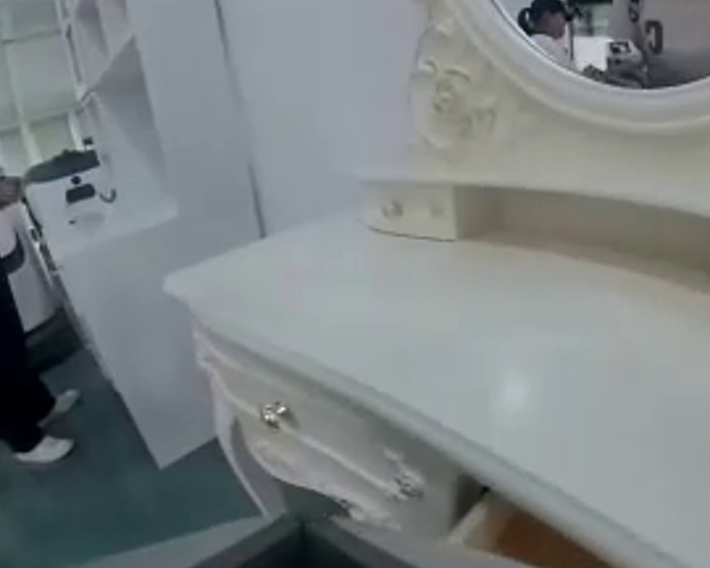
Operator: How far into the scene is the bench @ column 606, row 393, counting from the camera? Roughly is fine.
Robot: ~23 centimeters
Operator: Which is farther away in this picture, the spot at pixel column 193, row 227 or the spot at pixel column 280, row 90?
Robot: the spot at pixel column 193, row 227
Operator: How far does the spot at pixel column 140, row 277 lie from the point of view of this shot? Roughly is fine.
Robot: ~98 centimeters
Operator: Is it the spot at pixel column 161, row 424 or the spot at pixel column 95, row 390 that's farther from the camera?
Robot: the spot at pixel column 95, row 390
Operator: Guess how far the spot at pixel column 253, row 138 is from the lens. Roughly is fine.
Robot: ~106 centimeters
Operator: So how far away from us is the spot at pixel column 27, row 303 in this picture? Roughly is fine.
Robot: ~165 centimeters
